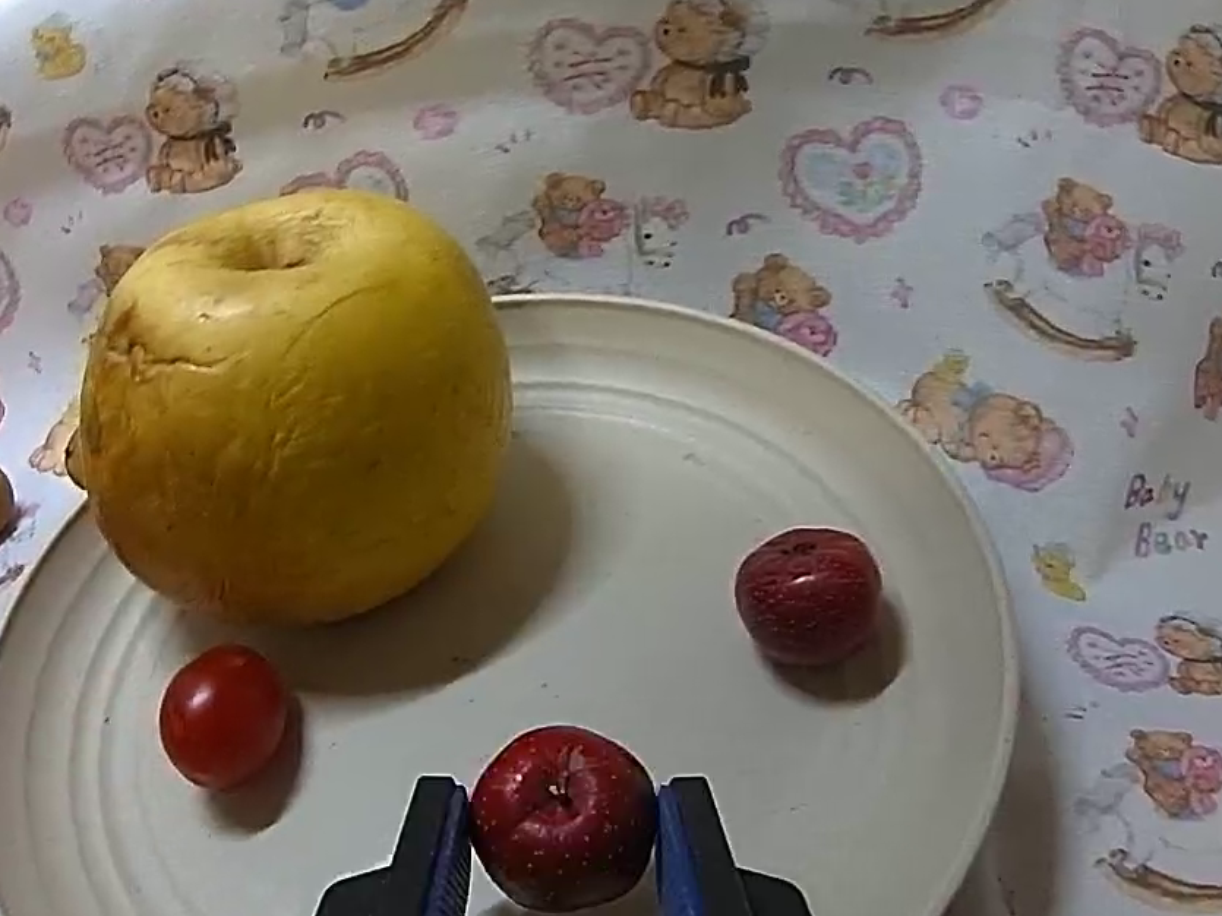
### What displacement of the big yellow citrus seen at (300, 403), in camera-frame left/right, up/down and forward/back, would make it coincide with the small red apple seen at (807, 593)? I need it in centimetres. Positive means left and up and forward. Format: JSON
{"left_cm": -8.3, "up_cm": -3.0, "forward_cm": 1.2}

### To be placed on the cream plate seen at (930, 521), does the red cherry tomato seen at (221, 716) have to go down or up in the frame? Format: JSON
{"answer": "up"}

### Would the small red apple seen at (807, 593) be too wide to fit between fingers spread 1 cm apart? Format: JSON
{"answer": true}

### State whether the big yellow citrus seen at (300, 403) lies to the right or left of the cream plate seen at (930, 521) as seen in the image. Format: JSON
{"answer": "left"}

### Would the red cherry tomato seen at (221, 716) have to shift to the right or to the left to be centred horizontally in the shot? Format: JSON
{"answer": "right"}

